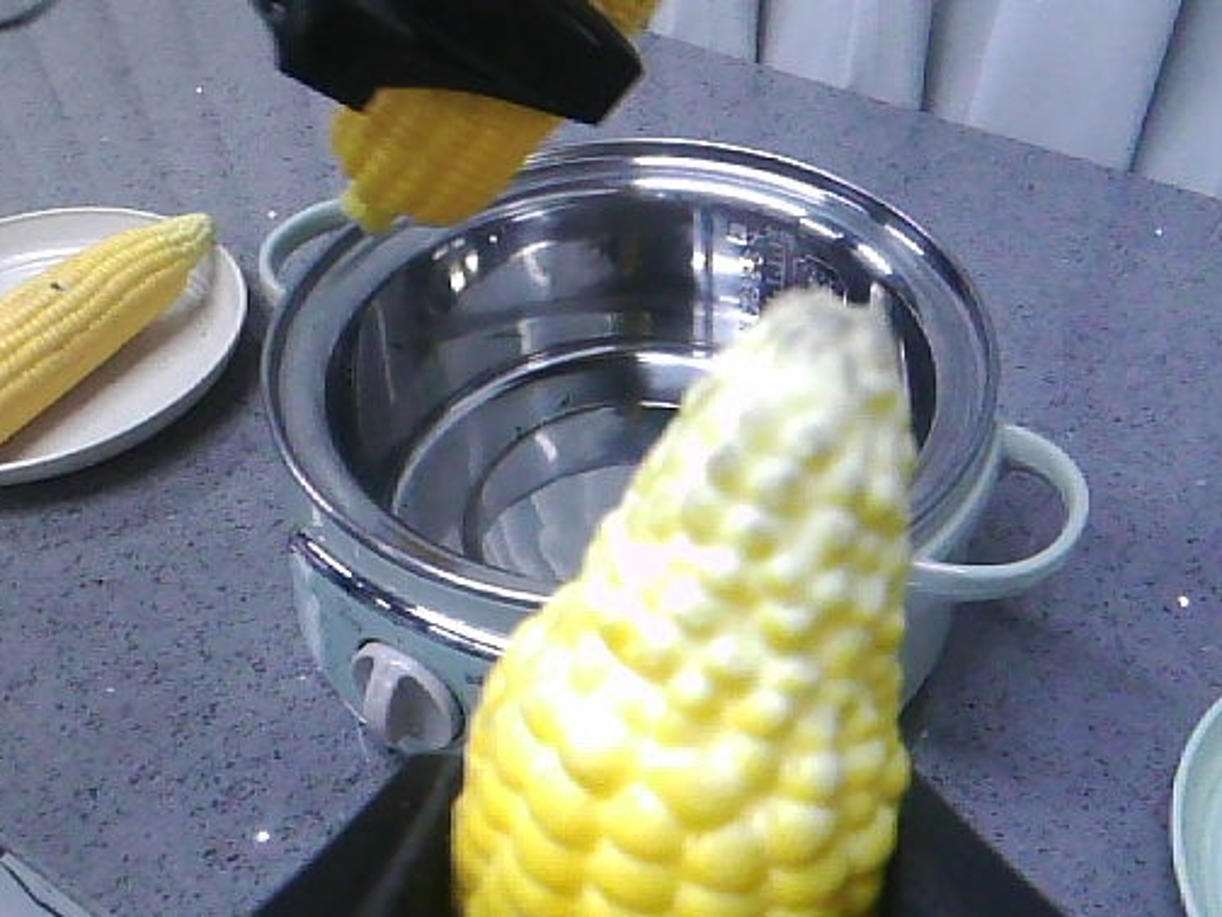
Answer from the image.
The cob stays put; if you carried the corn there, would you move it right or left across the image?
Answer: Right.
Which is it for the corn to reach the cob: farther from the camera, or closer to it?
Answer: Closer.
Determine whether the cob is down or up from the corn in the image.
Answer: Up.
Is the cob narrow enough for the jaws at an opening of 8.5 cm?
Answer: Yes.
